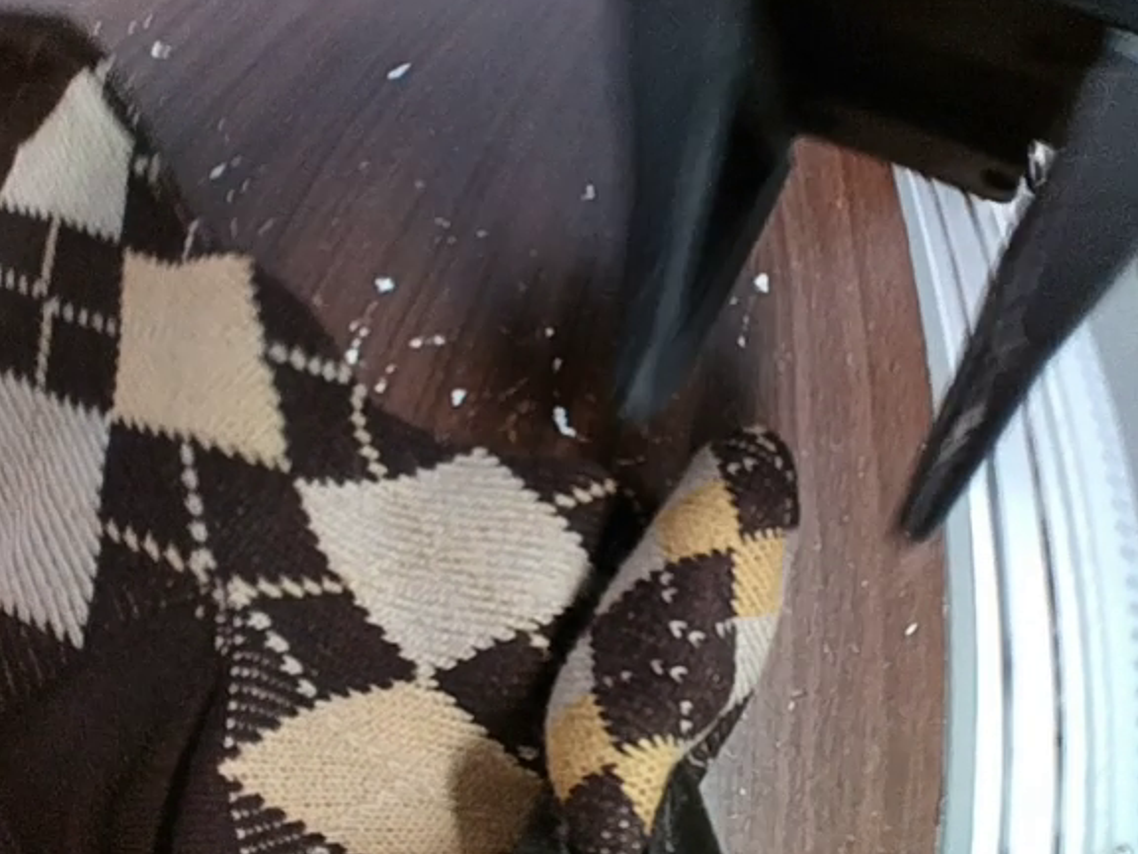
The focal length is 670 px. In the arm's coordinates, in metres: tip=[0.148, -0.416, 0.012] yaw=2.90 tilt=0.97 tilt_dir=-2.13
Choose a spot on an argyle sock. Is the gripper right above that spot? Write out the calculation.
Argyle sock: pixel (680, 611)
Spot straight below the gripper: (617, 788)
Gap right in the image ≈ 0.001 m
Gap up in the image ≈ 0.025 m
Image right, in the arm's axes = (cos(yaw), sin(yaw)) = (cos(2.90), sin(2.90)) = (-0.971, 0.239)
Image up, in the arm's axes = (-sin(yaw), cos(yaw)) = (-0.239, -0.971)
Move = gap right × image right + gap up × image up = 0.001 × (-0.971, 0.239) + 0.025 × (-0.239, -0.971) = (-0.007, -0.024) m
Target = tip + move = (0.148, -0.416) + (-0.007, -0.024) = (0.141, -0.440) m
Length of the move = √((-0.007)² + (-0.024)²) = 0.025 m
Lined up (within 0.02 m)? 0.025 ≥ 0.02, so no
